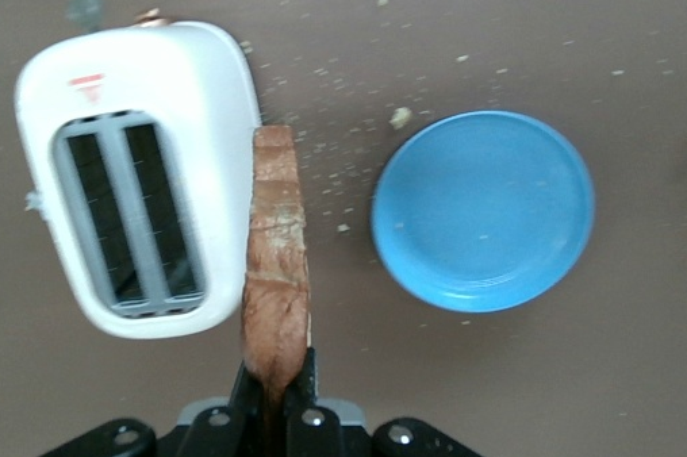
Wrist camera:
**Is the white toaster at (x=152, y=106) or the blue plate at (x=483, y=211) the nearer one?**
The white toaster.

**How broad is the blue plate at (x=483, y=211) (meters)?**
~0.20 m.

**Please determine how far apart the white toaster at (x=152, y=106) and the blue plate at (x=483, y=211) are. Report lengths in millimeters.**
~322 mm.

